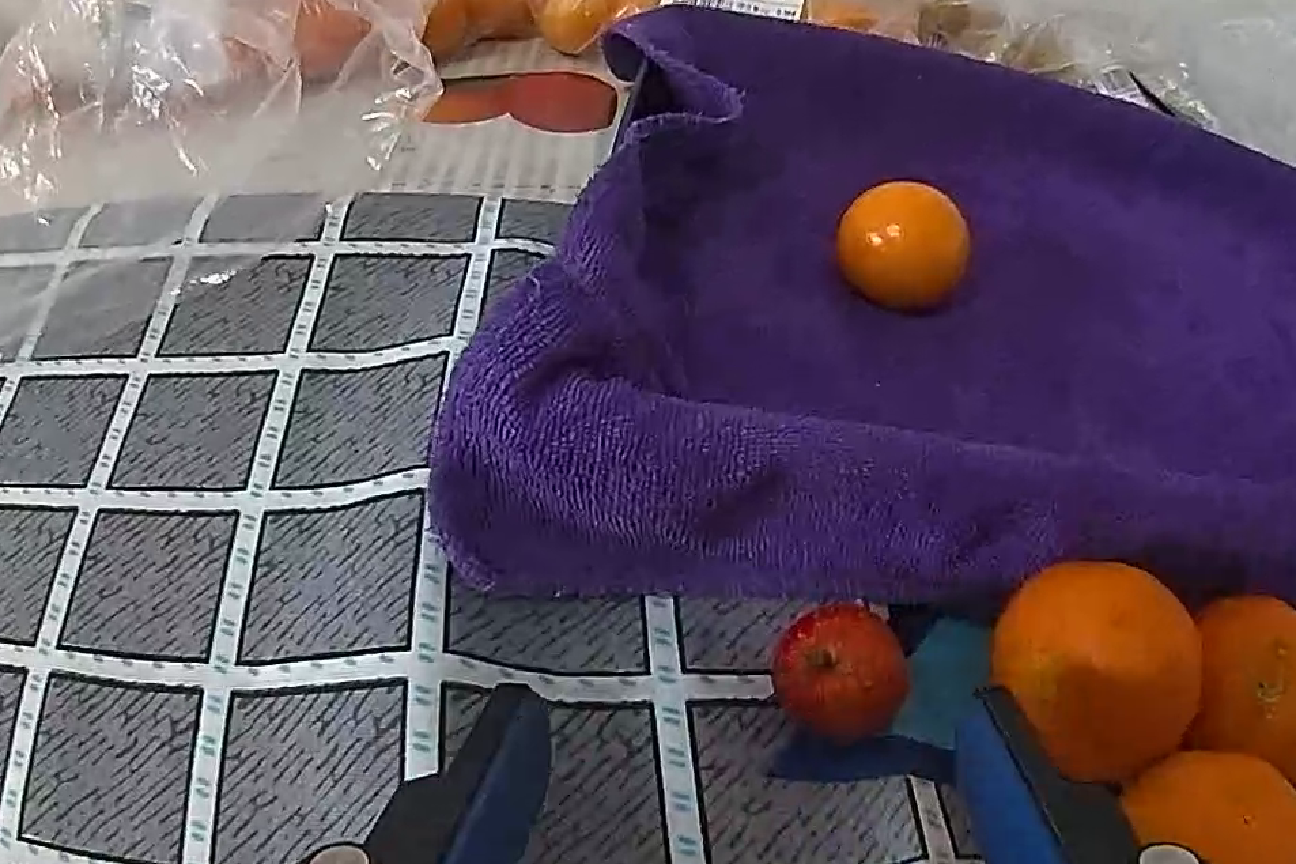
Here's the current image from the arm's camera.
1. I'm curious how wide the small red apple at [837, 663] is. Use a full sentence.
The small red apple at [837, 663] is roughly 2.2 cm across.
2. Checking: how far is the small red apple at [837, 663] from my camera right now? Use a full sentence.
The camera is separated from the small red apple at [837, 663] by 13.1 cm.
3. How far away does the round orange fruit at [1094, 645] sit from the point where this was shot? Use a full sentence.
The depth of the round orange fruit at [1094, 645] is 12.6 cm.
